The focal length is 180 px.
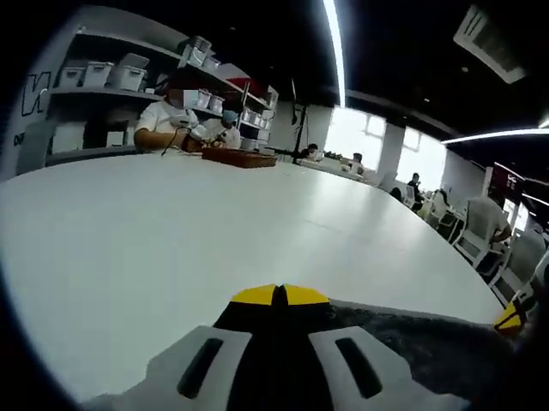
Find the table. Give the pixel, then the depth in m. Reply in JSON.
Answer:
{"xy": [171, 240], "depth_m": 0.150}

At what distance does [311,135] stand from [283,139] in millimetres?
938

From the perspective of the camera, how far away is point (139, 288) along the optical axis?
0.085 metres

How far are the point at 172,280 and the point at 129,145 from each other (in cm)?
217.7

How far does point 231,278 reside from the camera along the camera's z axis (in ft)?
0.413

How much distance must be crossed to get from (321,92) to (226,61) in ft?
9.007

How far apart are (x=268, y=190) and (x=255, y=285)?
1.015 feet

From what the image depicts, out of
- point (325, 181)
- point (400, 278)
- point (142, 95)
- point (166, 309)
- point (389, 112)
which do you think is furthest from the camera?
point (389, 112)

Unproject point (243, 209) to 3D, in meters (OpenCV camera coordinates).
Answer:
(-0.052, 0.006, 0.270)

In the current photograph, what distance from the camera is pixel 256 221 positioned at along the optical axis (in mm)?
240

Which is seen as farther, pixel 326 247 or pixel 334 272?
pixel 326 247

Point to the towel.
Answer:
(412, 338)

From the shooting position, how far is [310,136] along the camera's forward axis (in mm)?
5249

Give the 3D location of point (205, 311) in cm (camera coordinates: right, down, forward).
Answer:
(-4.4, 6.4, 9.1)

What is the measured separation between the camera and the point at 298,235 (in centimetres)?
22.6

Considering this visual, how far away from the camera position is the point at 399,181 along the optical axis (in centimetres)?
452.9

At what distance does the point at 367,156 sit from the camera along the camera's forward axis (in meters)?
4.862

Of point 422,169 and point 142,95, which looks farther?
point 422,169

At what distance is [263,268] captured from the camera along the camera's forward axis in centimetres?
14.7
